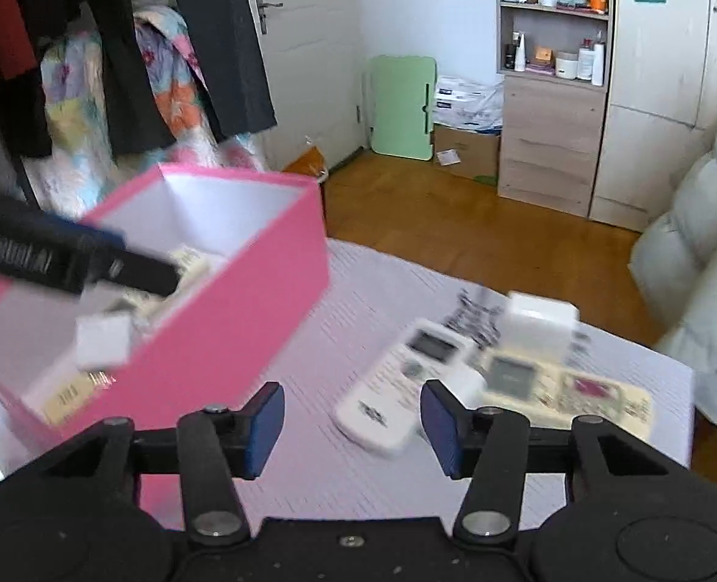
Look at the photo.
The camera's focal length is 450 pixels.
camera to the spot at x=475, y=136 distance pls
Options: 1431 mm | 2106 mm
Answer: 2106 mm
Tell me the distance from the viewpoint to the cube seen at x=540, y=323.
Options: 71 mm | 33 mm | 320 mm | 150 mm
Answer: 320 mm
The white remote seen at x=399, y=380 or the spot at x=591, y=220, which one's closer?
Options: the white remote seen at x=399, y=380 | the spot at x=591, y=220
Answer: the white remote seen at x=399, y=380
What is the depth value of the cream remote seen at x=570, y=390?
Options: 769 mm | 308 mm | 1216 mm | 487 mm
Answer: 308 mm
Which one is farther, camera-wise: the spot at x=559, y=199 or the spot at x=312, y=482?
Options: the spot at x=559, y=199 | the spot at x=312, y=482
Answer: the spot at x=559, y=199
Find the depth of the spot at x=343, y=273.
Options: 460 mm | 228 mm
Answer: 460 mm
